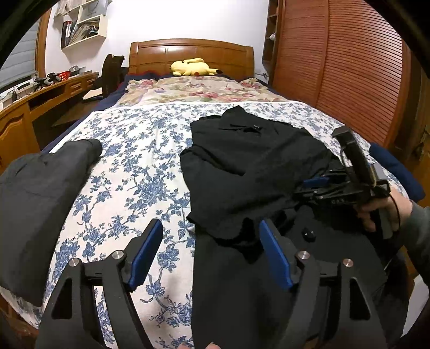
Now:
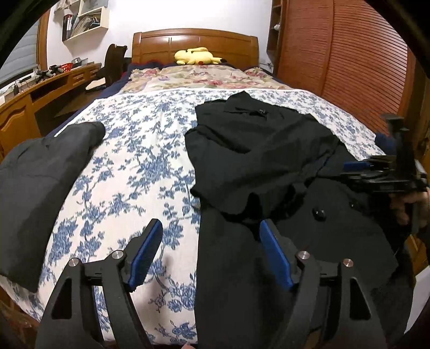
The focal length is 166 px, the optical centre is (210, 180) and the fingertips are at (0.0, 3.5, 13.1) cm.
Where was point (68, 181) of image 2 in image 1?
[68, 201]
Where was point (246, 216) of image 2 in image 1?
[241, 240]
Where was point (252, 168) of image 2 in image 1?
[246, 191]
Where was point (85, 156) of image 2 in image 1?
[83, 175]
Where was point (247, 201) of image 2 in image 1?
[242, 226]
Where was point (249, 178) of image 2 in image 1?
[243, 201]
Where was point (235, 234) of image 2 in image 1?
[229, 259]
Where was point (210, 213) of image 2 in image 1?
[205, 239]
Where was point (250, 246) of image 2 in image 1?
[244, 269]
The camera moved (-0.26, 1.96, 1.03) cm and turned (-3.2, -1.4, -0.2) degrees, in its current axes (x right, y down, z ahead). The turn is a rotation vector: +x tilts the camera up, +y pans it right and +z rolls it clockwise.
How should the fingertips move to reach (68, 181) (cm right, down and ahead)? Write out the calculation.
Same point in image 1: (68, 201)
Lens distortion: too large to triangulate
Depth: about 18.5 cm
Right of the camera: about -21.7 cm
Down from the camera: about 0.1 cm
From the fingertips = (right, down, depth) - fingertips = (-21.7, 0.1, 18.5) - (0.0, 3.5, 13.1) = (-21.7, -3.4, 5.4) cm
Is that point where the fingertips would close? no
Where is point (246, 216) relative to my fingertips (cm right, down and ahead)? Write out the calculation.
Same point in image 1: (241, 240)
Lens distortion: too large to triangulate
Depth: about 16.1 cm
Right of the camera: about 3.6 cm
Down from the camera: about 3.6 cm
From the fingertips = (right, down, depth) - fingertips = (3.6, 3.6, 16.1) - (0.0, 3.5, 13.1) = (3.6, 0.1, 3.0) cm
Is that point where the fingertips would close? no
